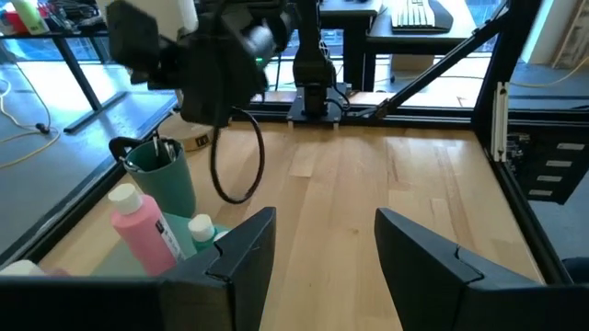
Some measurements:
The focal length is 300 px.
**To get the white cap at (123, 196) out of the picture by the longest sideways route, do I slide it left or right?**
Right

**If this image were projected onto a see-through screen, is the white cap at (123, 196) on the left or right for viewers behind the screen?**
Right

